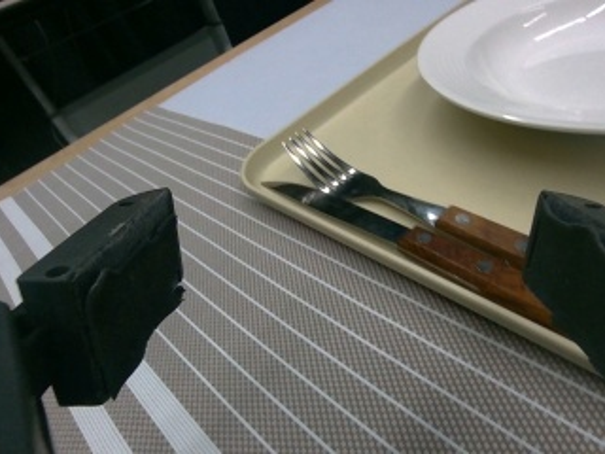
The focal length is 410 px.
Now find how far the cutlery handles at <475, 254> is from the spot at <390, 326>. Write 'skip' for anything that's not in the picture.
0.043m
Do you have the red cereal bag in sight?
no
